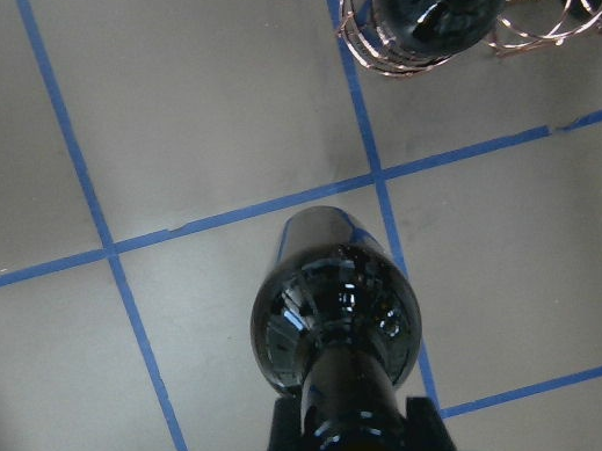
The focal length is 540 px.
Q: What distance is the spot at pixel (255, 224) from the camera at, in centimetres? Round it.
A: Depth: 47cm.
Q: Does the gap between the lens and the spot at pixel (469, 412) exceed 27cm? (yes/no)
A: yes
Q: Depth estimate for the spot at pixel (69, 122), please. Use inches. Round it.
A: 18in from the camera.
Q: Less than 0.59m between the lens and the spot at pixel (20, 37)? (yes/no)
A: yes
